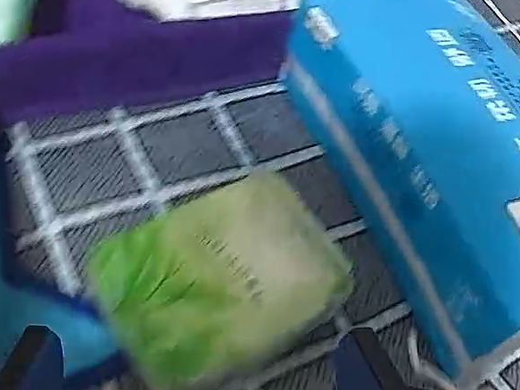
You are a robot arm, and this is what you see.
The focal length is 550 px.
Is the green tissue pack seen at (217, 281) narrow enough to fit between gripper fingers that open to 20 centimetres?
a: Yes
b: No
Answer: a
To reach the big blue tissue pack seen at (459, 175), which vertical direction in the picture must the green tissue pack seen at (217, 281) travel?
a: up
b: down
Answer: a
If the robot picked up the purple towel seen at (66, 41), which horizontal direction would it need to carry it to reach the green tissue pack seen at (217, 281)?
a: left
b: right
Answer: b
